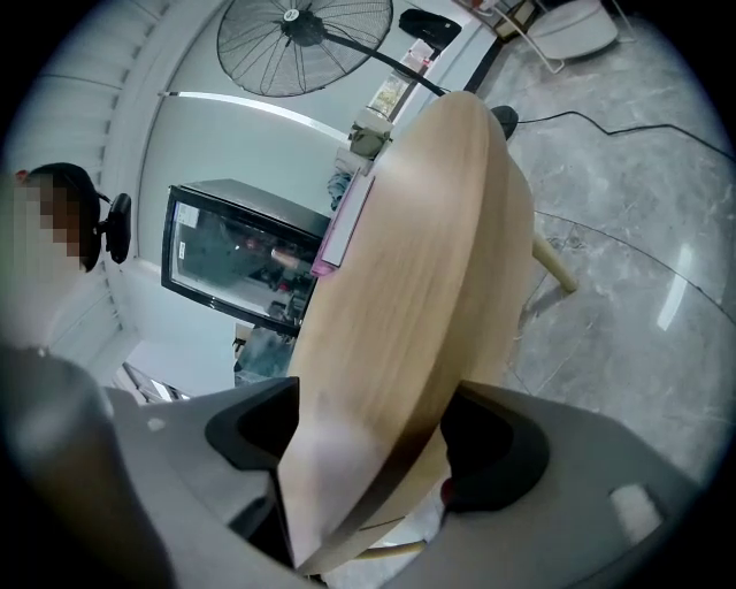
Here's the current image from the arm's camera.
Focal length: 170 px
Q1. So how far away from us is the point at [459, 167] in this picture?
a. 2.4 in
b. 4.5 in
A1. a. 2.4 in

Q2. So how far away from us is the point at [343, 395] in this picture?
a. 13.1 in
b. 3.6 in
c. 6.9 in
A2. b. 3.6 in

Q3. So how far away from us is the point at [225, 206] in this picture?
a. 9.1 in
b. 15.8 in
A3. b. 15.8 in

